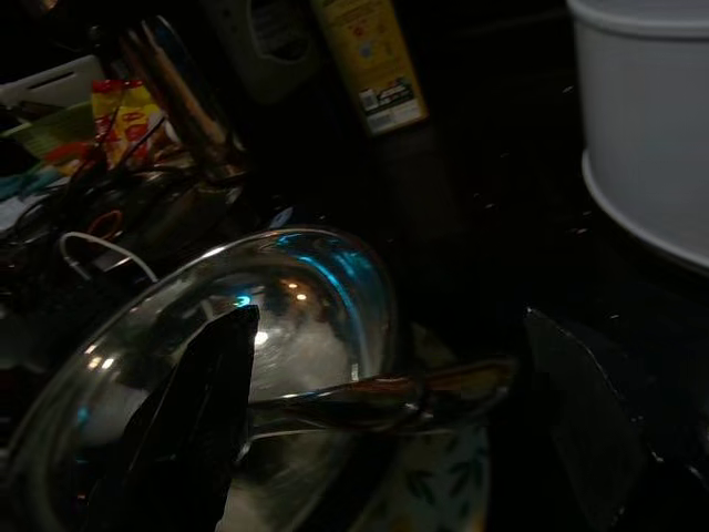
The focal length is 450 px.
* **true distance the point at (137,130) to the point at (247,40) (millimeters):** 351
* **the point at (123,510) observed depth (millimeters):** 61
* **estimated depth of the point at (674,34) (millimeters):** 151
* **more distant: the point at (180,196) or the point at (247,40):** point at (180,196)
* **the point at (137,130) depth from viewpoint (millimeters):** 644
